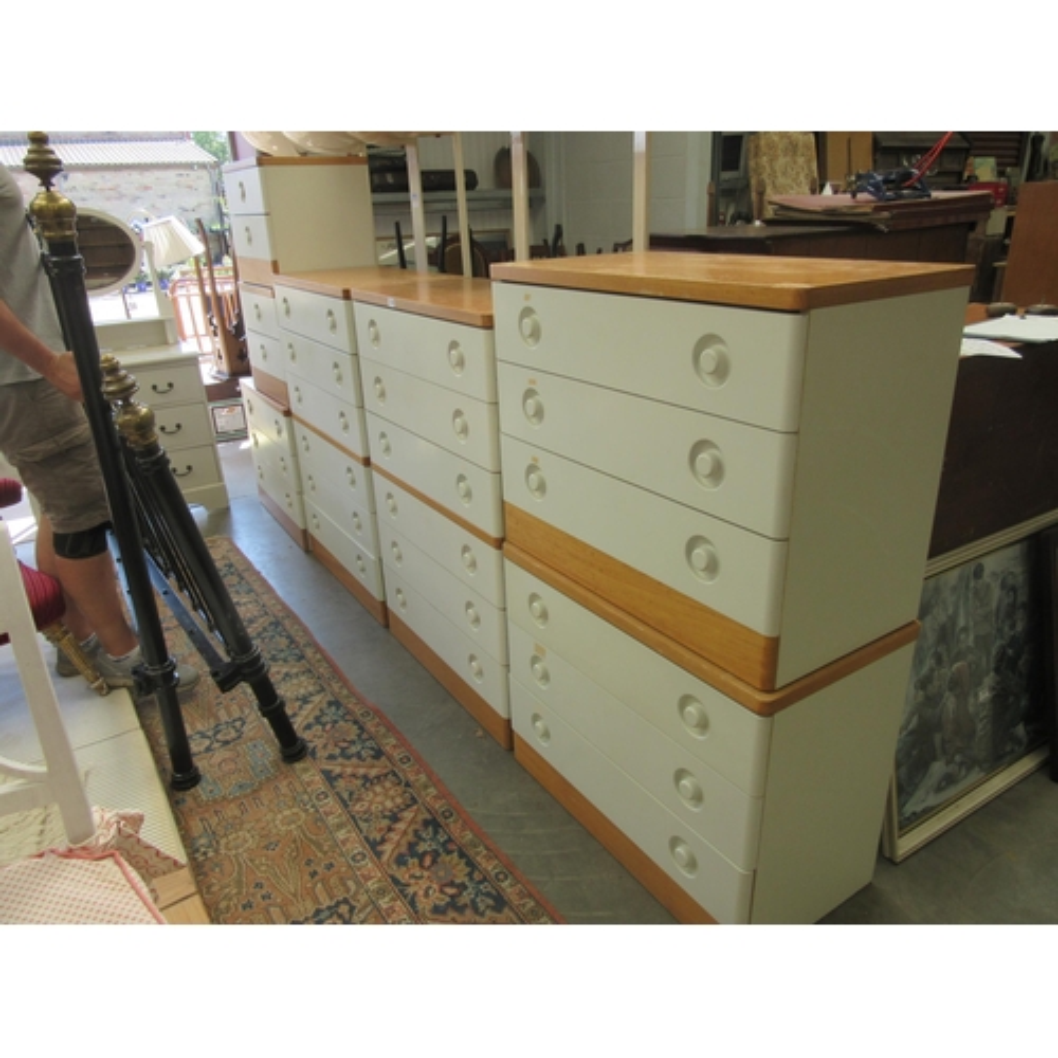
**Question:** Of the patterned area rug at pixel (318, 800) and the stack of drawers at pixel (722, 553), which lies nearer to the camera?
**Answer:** The stack of drawers.

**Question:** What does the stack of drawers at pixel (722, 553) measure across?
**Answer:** Roughly 79.0 cm.

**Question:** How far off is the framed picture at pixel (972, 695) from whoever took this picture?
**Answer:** Roughly 266.4 cm.

